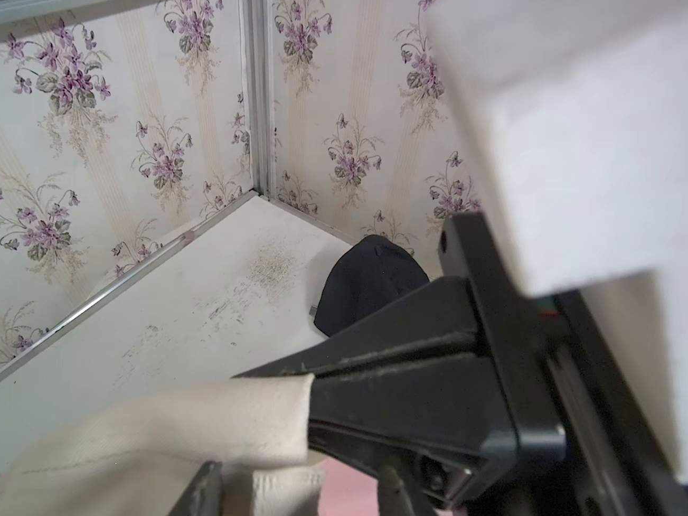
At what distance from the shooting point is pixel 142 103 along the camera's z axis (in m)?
0.529

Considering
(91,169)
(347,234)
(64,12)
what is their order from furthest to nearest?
1. (347,234)
2. (91,169)
3. (64,12)

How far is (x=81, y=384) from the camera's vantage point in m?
0.447

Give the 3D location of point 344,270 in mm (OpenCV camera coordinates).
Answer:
(-4, 19, 546)

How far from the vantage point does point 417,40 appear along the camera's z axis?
0.547m

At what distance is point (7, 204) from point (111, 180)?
14.2 cm

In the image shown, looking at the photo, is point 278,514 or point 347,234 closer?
point 278,514

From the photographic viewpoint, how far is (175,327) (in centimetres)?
53.0

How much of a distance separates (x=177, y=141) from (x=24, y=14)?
0.928 ft

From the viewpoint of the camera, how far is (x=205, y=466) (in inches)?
3.28

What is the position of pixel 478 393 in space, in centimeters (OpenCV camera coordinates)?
(3.1, 2.9, 8.5)

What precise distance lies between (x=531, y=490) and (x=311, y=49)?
67.2cm

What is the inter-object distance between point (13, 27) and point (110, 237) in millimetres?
293

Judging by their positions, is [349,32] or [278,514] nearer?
[278,514]

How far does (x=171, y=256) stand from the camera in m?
0.635

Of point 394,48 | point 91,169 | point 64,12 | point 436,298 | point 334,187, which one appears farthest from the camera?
point 334,187

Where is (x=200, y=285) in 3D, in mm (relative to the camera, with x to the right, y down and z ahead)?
(-252, 45, 594)

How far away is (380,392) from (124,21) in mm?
584

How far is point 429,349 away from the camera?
0.321 ft

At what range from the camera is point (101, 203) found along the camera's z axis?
1.736 ft

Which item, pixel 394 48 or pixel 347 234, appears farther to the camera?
pixel 347 234

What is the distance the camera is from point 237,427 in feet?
0.300

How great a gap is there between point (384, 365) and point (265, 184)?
2.587 ft
